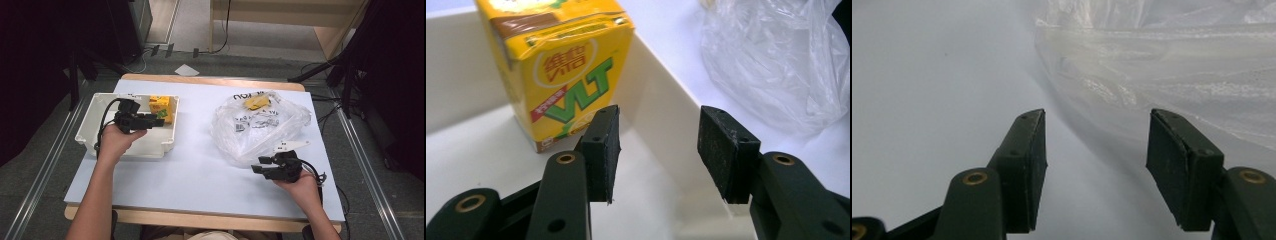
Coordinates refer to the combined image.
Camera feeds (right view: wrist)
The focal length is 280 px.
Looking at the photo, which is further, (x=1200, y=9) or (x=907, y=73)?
(x=907, y=73)

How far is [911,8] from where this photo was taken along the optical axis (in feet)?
0.851

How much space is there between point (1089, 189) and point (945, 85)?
12.8cm

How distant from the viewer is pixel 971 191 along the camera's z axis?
0.215 ft

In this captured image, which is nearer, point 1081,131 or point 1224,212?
point 1224,212

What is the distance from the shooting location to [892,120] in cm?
19.6

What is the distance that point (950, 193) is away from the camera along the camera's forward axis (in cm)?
6.5

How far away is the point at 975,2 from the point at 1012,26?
0.175ft

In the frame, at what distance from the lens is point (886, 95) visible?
21.0cm

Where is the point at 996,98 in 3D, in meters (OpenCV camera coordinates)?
(-0.043, -0.014, 0.180)

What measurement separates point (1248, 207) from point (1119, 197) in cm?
7.6

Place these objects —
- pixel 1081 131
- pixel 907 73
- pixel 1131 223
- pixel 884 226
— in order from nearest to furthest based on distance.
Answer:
pixel 884 226
pixel 1131 223
pixel 1081 131
pixel 907 73

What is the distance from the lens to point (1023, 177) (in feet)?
0.236

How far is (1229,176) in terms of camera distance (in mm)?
68

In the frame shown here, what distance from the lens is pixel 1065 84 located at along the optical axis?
17.0 centimetres

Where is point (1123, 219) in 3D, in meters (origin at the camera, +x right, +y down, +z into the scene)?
(0.028, 0.046, 0.125)
